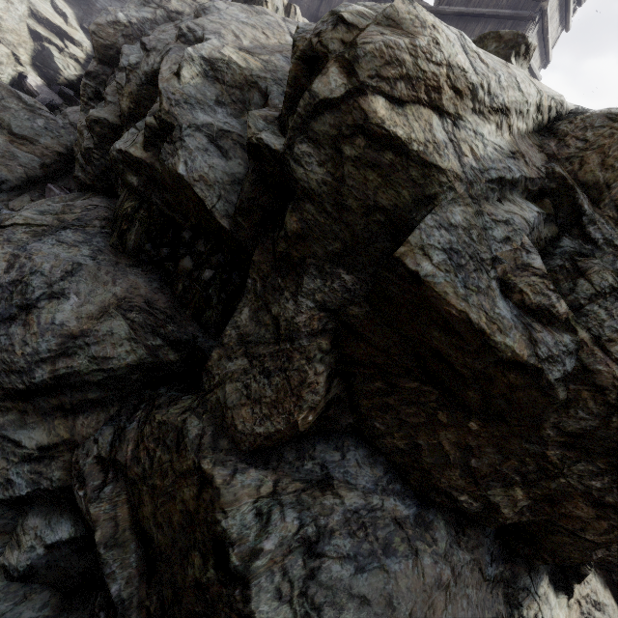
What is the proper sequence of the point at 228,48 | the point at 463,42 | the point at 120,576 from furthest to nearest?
the point at 228,48 > the point at 120,576 > the point at 463,42

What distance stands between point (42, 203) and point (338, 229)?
515cm

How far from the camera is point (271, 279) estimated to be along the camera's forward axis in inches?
111

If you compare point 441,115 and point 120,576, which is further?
point 120,576

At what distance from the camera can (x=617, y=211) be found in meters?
2.38

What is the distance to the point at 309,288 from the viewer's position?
2.55 metres

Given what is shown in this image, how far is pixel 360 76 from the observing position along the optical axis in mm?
2047

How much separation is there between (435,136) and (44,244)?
4299 millimetres

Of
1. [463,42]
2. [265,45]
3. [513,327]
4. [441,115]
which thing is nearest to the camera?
[513,327]

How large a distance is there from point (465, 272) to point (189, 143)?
305cm

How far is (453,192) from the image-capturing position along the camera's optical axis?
2109 mm

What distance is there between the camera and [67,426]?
10.1 feet

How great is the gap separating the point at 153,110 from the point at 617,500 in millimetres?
6121

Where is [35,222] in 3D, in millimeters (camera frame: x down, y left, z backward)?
(-1093, 3461, -3906)

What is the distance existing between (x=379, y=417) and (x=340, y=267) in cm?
145

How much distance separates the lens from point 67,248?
374 centimetres

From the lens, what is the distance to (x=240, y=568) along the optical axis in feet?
6.63

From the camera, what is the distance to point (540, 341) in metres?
1.99

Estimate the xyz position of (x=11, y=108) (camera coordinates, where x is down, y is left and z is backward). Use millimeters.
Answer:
(-4362, 6485, -6727)

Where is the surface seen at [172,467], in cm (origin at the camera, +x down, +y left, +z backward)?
(130, 112, -253)

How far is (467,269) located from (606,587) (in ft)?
19.0

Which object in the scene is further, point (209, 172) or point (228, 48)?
point (228, 48)

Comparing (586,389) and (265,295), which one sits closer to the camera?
(586,389)
